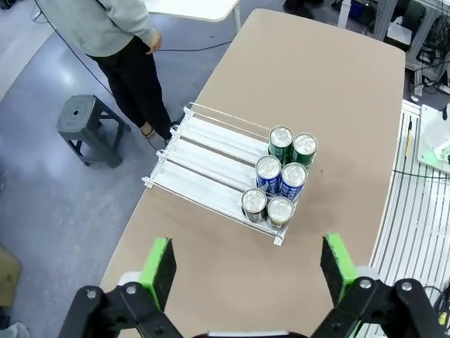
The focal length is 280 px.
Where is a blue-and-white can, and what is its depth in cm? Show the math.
Pixel: (268, 167)
Opposite edges: (256, 173), (279, 176)
Span in the image = sqrt((279 - 256)^2 + (176 - 173)^2) = 23 px
True span ≈ 4.7 cm
Depth = focal length * true span / span in the image = 280 * 4.7 / 23 = 57.2 cm
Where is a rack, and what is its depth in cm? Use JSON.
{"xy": [205, 166], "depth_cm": 71.7}
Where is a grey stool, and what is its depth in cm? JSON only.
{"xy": [79, 123], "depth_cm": 138.4}
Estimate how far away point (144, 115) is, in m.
1.389
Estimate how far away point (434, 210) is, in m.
0.761
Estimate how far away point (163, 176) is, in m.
0.711
